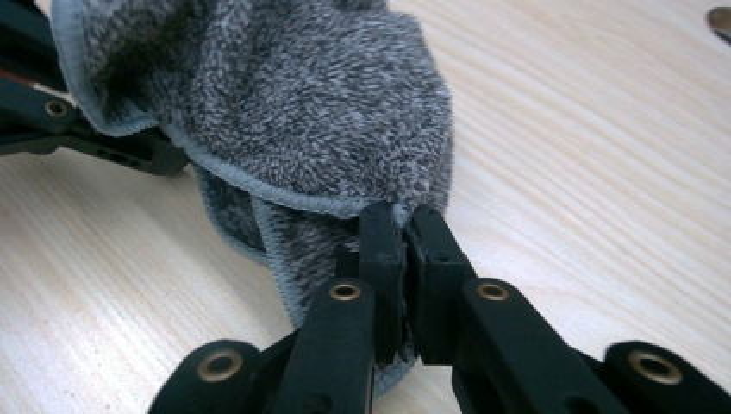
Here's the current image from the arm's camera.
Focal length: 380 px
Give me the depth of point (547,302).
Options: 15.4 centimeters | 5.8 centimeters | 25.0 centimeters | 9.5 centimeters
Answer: 15.4 centimeters
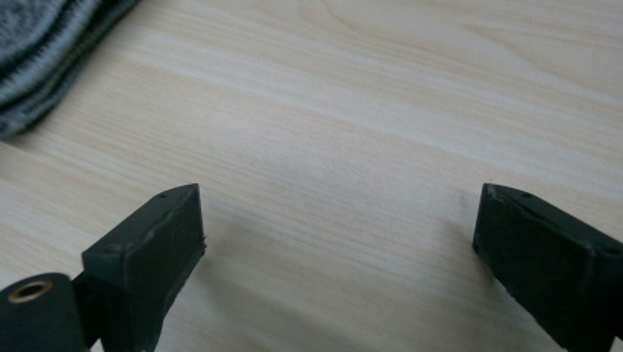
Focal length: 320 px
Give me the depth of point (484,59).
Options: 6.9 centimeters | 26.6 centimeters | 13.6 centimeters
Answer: 13.6 centimeters
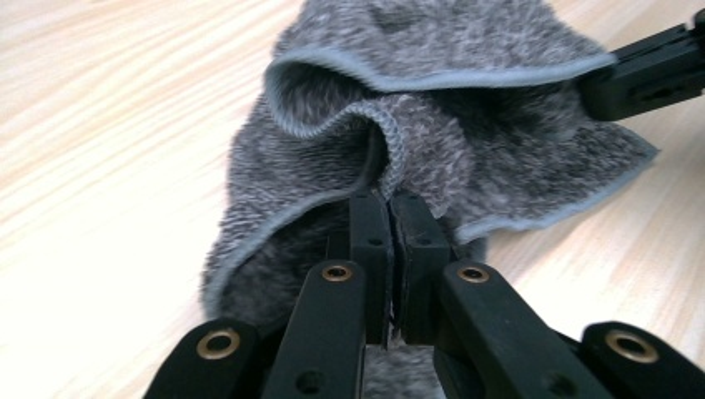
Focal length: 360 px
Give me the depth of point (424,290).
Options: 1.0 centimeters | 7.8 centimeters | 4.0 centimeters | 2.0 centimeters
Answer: 7.8 centimeters
